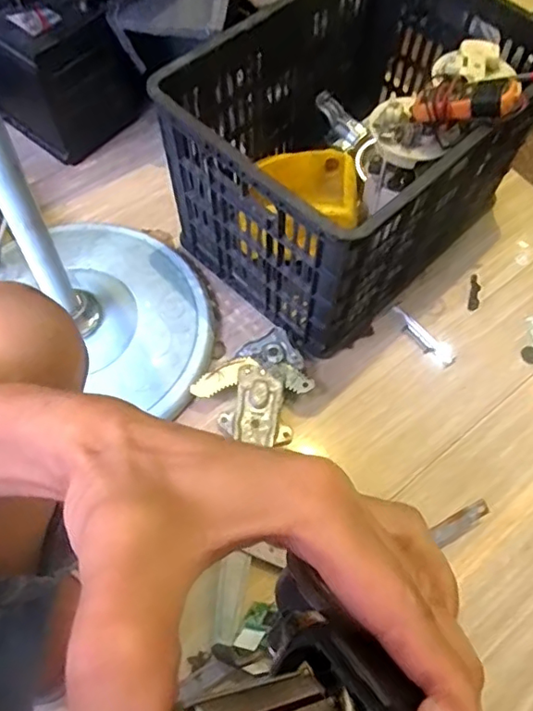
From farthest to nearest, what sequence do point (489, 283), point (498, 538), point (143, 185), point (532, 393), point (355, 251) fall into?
point (143, 185)
point (489, 283)
point (532, 393)
point (498, 538)
point (355, 251)

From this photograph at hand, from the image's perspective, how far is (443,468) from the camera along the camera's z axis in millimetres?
749

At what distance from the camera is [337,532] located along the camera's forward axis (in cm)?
15.3

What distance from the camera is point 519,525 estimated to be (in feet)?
2.34

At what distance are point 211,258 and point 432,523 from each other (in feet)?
1.70

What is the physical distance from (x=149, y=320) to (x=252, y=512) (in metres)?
0.69

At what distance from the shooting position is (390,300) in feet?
2.86

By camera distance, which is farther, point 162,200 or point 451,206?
point 162,200

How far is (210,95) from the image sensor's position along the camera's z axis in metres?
0.79

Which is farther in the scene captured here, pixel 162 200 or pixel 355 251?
pixel 162 200

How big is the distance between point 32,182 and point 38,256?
39.8 cm

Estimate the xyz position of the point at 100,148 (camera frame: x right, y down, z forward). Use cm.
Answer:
(-29.7, -36.6, 104.7)

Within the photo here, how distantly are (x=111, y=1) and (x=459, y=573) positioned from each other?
0.94 meters

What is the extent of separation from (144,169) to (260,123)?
0.771 ft

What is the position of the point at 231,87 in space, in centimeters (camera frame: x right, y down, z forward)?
(-4.7, -36.7, 81.1)

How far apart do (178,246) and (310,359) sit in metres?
0.30

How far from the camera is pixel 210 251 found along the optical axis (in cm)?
88.4

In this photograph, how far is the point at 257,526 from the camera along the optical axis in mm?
151

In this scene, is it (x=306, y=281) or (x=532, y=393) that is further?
(x=532, y=393)

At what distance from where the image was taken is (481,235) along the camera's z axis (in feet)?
3.12

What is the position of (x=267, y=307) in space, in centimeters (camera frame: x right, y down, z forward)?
(0.3, -6.9, 84.7)

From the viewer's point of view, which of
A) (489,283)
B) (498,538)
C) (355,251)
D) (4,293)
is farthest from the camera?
(489,283)

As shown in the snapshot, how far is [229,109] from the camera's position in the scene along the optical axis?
83.5cm
